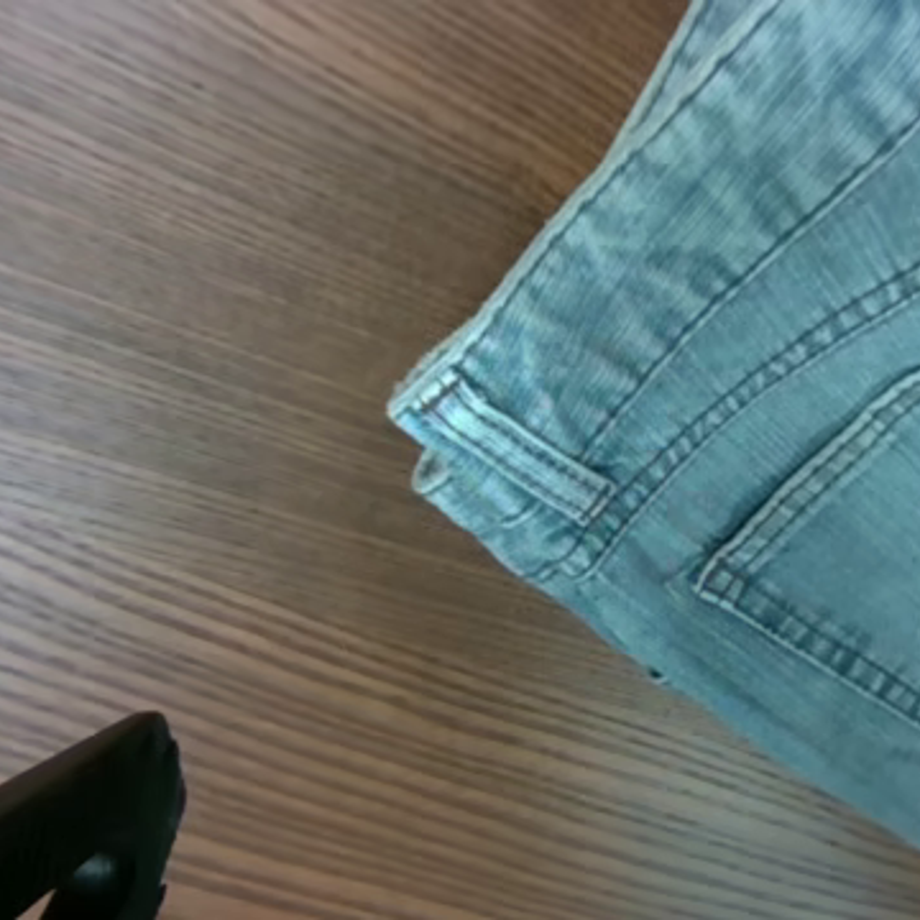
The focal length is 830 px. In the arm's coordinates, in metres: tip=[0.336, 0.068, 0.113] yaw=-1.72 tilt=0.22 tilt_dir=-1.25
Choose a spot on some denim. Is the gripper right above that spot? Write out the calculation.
Denim: pixel (905, 407)
Going straight down, the gripper lands at: (501, 482)
Gap right in the image ≈ 0.102 m
Gap up in the image ≈ 0.006 m
Image right, in the arm's axes = (cos(yaw), sin(yaw)) = (cos(-1.72), sin(-1.72)) = (-0.149, -0.989)
Image up, in the arm's axes = (-sin(yaw), cos(yaw)) = (0.989, -0.149)
Move = gap right * image right + gap up * image up = 0.102 * (-0.149, -0.989) + 0.006 * (0.989, -0.149) = (-0.009, -0.102) m
New position = tip + move = (0.336, 0.068) + (-0.009, -0.102) = (0.327, -0.034) m
Length of the move = sqrt((-0.009)^2 + (-0.102)^2) = 0.102 m
Lined up (within 0.02 m)? 0.102 >= 0.02, so no
